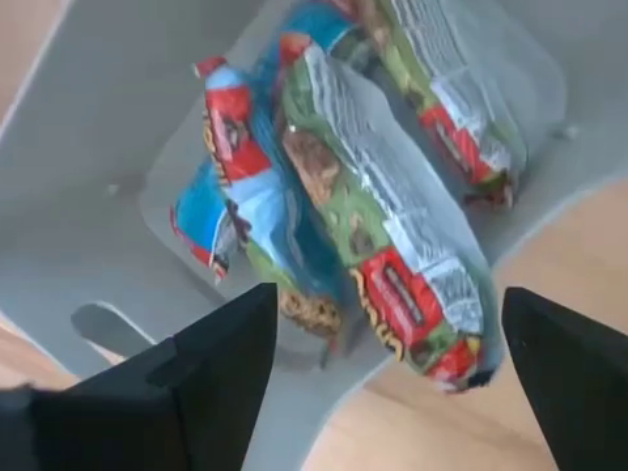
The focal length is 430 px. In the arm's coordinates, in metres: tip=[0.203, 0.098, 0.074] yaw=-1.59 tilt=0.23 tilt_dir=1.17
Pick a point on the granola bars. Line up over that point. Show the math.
Granola bars: at (380, 249)
Going straight down, the gripper lands at: (399, 289)
Gap right in the image: about -0.006 m
Gap up in the image: about 0.010 m
Image right, in the arm's axes = (cos(yaw), sin(yaw)) = (cos(-1.59), sin(-1.59)) = (-0.019, -1.000)
Image up, in the arm's axes = (-sin(yaw), cos(yaw)) = (1.000, -0.019)
Move = gap right * image right + gap up * image up = -0.006 * (-0.019, -1.000) + 0.010 * (1.000, -0.019) = (0.010, 0.006) m
Target = tip + move = (0.203, 0.098) + (0.010, 0.006) = (0.213, 0.104) m
Distance to move = sqrt(0.010^2 + 0.006^2) = 0.012 m
Lined up to begin with (within 0.02 m)? 0.012 < 0.02, so yes
